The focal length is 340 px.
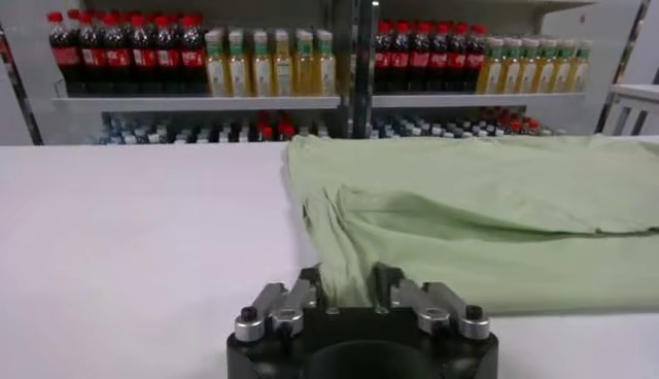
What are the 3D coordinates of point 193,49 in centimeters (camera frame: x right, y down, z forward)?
(-43.2, -44.1, 105.0)

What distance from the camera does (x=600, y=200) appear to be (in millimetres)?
363

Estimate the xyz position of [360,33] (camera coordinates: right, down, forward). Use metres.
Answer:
(0.089, -0.475, 1.015)

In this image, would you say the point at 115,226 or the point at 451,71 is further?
the point at 451,71

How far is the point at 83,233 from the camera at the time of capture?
282 mm

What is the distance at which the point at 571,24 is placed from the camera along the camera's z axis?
1.398 meters

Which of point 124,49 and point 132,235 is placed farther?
point 124,49

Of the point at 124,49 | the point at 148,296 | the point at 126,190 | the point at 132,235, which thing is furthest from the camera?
the point at 124,49

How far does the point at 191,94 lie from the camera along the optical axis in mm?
1099

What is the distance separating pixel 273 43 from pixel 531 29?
4.063 feet

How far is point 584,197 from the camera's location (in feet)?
1.200

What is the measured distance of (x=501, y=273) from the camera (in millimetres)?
252

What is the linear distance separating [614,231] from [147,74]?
3.927 ft

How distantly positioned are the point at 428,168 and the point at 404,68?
0.893 m

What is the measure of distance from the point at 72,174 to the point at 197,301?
26.2cm

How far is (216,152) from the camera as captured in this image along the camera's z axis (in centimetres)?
43.5

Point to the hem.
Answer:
(350, 263)

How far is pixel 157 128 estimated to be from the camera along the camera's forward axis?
3.993 feet
